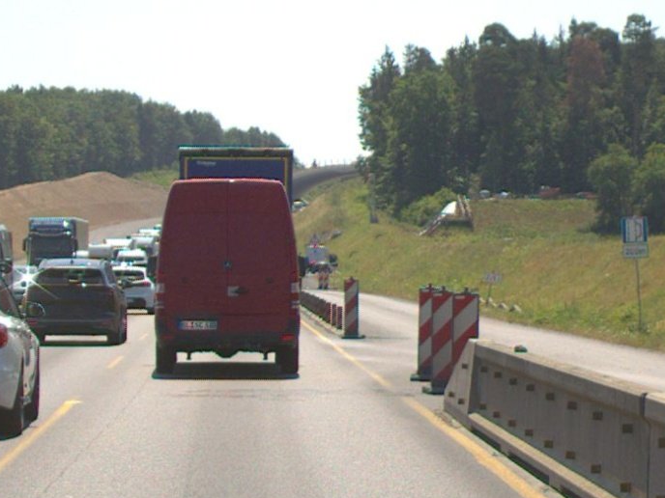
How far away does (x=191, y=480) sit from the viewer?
22649 mm

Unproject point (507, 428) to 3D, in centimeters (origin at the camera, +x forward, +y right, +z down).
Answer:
(2951, 156, 158)

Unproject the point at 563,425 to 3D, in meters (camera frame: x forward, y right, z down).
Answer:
(24.79, 1.73, 1.31)

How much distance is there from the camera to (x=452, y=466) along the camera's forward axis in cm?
2444

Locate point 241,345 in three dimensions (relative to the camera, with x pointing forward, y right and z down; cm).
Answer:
(4348, -120, 127)

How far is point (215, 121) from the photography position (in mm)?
74299

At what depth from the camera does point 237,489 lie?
71.1 feet

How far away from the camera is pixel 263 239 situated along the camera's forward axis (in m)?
43.6

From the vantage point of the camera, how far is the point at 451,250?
43165 mm

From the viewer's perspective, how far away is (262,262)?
4353 centimetres

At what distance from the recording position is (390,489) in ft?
71.6

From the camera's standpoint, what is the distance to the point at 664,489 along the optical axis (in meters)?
18.7
